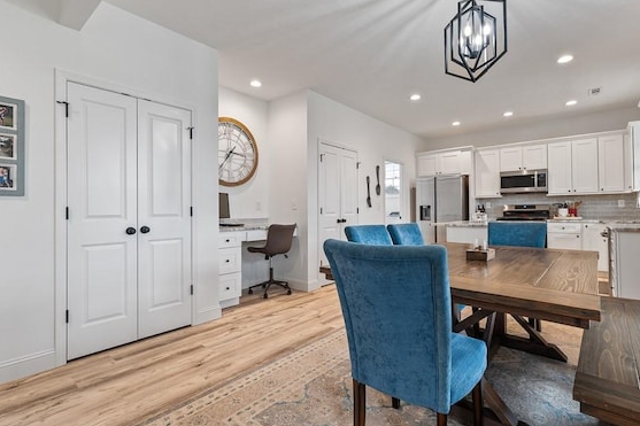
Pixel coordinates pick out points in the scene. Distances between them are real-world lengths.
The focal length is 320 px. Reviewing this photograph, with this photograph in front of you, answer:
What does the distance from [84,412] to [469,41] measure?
3021mm

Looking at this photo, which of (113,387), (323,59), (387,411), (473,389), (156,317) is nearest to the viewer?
(473,389)

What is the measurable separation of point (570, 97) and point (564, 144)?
110 cm

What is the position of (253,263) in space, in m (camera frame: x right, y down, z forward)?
(-0.92, 0.71, 4.48)

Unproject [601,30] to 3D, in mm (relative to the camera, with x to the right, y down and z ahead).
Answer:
(2552, -1652, 2887)

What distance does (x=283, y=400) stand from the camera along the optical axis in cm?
178

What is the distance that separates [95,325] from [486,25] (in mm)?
3372

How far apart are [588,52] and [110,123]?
4.56 meters

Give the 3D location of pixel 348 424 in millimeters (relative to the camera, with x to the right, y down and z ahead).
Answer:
(143, 1044, 1563)

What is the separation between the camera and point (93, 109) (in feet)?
8.14

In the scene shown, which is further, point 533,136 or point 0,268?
point 533,136

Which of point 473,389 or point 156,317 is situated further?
point 156,317

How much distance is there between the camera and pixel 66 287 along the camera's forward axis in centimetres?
233

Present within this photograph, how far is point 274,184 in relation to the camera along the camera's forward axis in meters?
4.66

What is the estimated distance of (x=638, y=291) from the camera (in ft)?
9.92

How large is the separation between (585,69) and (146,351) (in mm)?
5326

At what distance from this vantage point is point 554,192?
18.1 ft

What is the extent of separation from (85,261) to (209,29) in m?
2.20

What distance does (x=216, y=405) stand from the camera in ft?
5.73

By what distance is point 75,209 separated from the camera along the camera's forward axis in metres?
2.38

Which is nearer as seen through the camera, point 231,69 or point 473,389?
point 473,389

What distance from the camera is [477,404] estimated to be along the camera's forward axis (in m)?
1.40

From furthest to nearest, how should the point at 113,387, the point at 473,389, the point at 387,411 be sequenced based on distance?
the point at 113,387, the point at 387,411, the point at 473,389
